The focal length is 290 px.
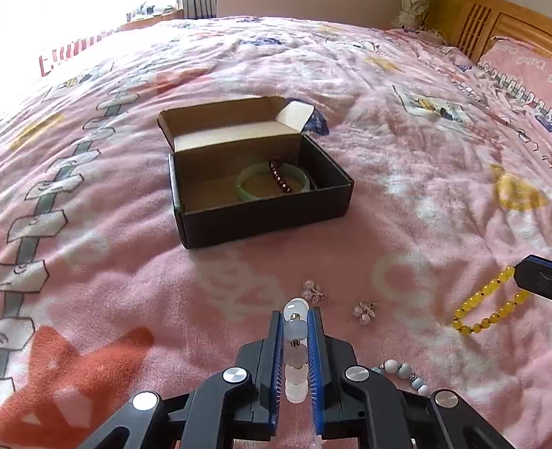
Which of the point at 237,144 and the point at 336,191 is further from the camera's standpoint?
the point at 237,144

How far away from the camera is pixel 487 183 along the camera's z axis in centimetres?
34.2

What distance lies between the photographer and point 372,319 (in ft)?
0.660

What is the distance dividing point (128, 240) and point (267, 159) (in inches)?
6.49

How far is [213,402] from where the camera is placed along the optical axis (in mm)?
64

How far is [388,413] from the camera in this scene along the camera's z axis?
5.6 cm

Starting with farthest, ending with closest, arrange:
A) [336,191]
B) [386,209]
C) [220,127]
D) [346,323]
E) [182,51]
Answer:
[182,51] → [220,127] → [386,209] → [336,191] → [346,323]

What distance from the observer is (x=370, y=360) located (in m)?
0.181

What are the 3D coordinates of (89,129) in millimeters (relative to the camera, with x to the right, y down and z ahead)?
(-299, -158, 375)

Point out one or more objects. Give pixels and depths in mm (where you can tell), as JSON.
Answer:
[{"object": "blanket", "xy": [388, 219], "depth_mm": 268}, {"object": "white bracelet", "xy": [296, 353]}]

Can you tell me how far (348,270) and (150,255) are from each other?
166 millimetres

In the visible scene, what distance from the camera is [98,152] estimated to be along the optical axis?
12.78 inches

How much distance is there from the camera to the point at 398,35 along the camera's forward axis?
3.907 feet

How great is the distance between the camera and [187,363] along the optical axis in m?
0.170

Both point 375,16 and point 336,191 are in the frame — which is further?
point 375,16

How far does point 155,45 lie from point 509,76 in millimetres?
1426

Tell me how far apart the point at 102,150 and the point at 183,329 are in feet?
0.921

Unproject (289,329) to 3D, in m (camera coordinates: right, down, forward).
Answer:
(0.005, 0.042, 0.112)
